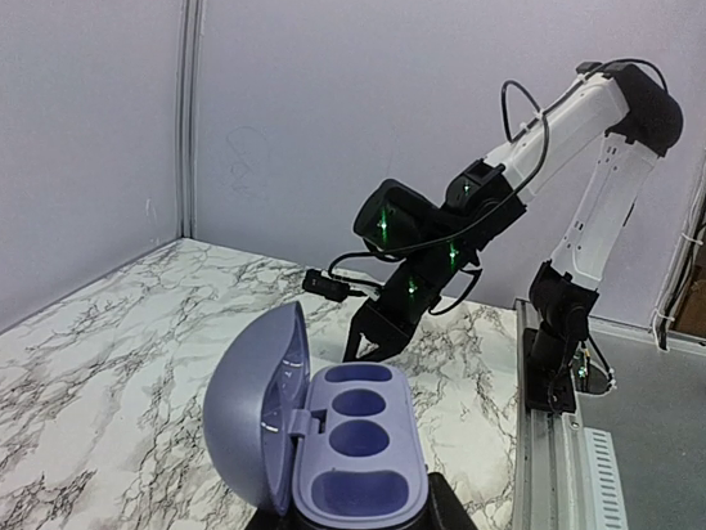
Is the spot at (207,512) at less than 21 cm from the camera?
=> no
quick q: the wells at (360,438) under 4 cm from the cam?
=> no
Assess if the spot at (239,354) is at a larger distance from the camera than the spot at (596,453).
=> no
